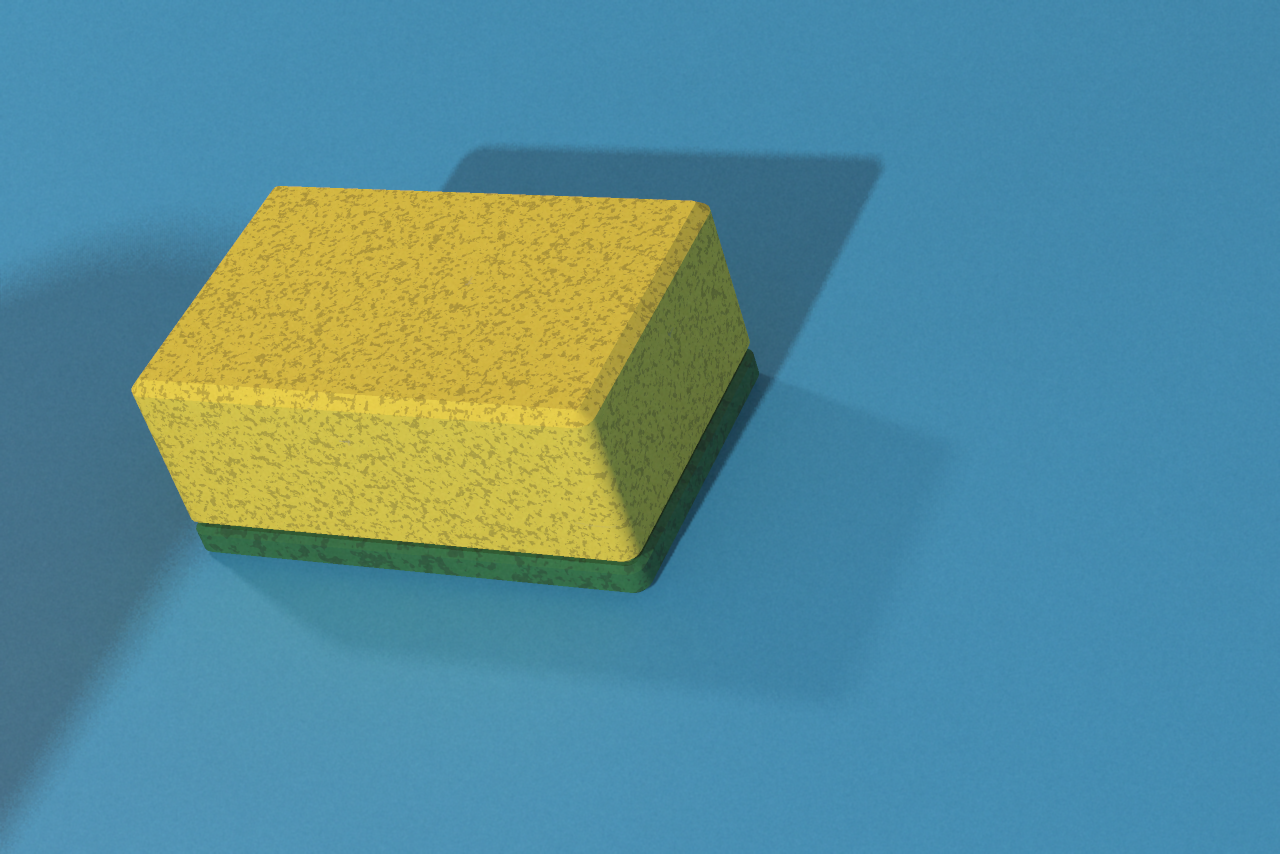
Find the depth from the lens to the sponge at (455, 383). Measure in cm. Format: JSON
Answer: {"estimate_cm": 48.3}
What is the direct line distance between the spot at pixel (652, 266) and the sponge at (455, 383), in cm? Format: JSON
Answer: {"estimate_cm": 3.7}
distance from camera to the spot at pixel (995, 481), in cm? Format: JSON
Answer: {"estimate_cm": 49.2}
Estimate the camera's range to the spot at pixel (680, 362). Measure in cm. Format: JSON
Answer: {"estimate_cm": 49.7}
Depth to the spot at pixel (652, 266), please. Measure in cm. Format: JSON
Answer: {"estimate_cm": 49.3}
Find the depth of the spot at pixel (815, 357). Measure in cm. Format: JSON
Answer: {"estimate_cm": 52.7}
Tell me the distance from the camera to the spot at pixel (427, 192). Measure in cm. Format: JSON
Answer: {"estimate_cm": 52.5}
